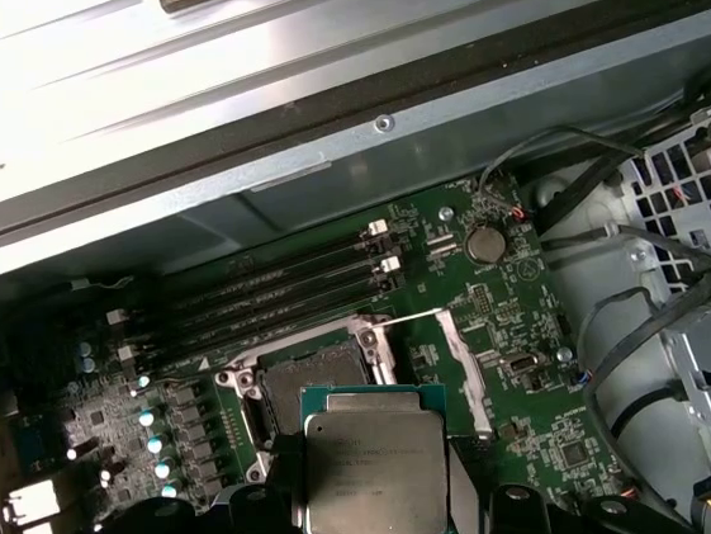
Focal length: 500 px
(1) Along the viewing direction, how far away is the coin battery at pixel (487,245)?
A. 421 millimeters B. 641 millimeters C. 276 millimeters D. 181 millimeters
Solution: C
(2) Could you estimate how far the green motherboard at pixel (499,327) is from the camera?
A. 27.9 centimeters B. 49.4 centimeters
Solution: A
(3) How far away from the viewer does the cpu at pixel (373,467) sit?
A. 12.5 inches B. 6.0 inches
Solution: B
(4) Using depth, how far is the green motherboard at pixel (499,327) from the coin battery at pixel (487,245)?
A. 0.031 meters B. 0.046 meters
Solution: B
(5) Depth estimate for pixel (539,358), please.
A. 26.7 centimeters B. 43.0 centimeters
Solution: A
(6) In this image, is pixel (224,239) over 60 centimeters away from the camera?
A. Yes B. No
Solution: B
